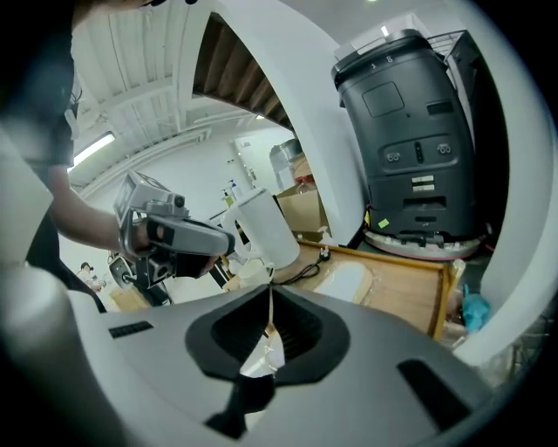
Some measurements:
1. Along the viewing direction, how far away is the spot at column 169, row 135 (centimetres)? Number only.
216.9
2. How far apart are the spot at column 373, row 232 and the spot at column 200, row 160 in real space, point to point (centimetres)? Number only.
344.1
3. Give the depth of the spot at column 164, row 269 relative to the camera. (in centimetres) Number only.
14.3
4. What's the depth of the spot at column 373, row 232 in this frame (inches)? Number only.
27.4
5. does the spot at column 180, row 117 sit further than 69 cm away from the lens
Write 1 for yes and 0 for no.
1
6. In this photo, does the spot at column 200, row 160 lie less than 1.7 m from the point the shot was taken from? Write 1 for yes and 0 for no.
0
